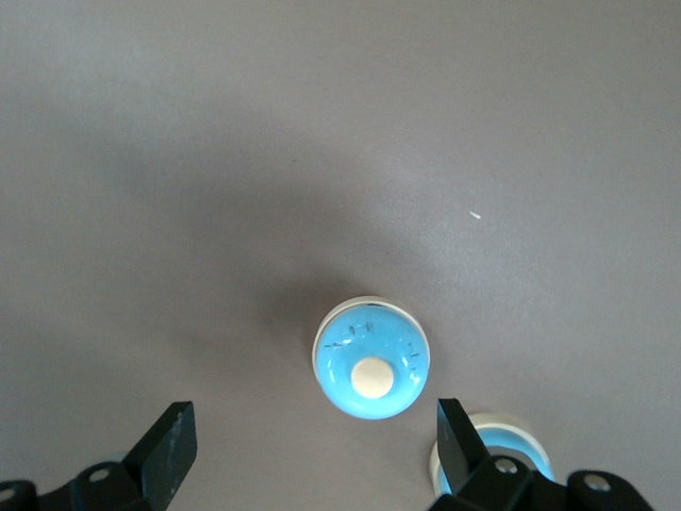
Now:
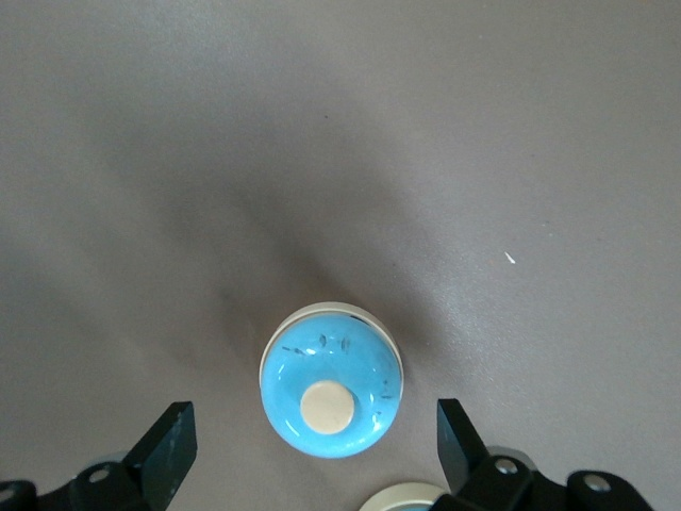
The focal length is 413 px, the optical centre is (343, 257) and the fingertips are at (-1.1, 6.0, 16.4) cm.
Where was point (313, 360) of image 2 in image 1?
[350, 347]
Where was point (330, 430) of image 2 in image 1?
[380, 394]
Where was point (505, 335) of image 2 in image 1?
[495, 276]
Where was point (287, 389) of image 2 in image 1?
[338, 373]
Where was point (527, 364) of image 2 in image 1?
[522, 293]
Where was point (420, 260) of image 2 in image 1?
[406, 242]
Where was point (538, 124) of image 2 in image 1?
[459, 103]
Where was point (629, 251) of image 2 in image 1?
[567, 175]
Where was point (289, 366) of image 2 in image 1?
[334, 358]
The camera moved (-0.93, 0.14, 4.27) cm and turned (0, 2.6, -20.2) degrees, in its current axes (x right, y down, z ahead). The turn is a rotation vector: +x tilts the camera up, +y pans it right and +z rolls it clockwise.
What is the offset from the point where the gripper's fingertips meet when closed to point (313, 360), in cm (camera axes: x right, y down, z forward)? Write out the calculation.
Same point in image 1: (350, 347)
Lens distortion: small
Without the rotation = (350, 347) rotated by (0, -2.6, 20.2) degrees = (300, 341)
Shift in y = 341 - 360 = -19 px
Pixels from centre = 341 - 257 = 84 px
Depth = (focal length * move down - pixels from centre * move ahead) / shift = (413 * 0.14 - 84 * 4.27) / (-19) = (57.82 - 358.68) / (-19) = -300.86 / (-19) = 15.8 cm
Right of the camera = (x - centre x) * depth / focal length = (313 - 343) * 15.8 / 413 = -1.1 cm
Down from the camera = (y - centre y) * depth / focal length = (360 - 257) * 15.8 / 413 = 3.9 cm
Offset = (right, down, depth) - fingertips = (-1.1, 3.9, 15.8) - (-1.1, 6.0, 16.4) = (0.0, -2.1, -0.6) cm
If I closed now, would that point be between the fingertips? no
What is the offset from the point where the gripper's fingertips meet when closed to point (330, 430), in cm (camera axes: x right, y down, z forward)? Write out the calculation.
Same point in image 1: (380, 394)
Lens distortion: small
Without the rotation = (380, 394) rotated by (0, -2.6, 20.2) degrees = (312, 395)
Shift in y = 395 - 430 = -35 px
Pixels from centre = 395 - 257 = 138 px
Depth = (focal length * move down - pixels from centre * move ahead) / shift = (413 * 0.14 - 138 * 4.27) / (-35) = (57.82 - 589.26) / (-35) = -531.44 / (-35) = 15.2 cm
Right of the camera = (x - centre x) * depth / focal length = (330 - 343) * 15.2 / 413 = -0.5 cm
Down from the camera = (y - centre y) * depth / focal length = (430 - 257) * 15.2 / 413 = 6.4 cm
Offset = (right, down, depth) - fingertips = (-0.5, 6.4, 15.2) - (-1.1, 6.0, 16.4) = (0.6, 0.4, -1.2) cm
If I closed now, would that point be between the fingertips? yes
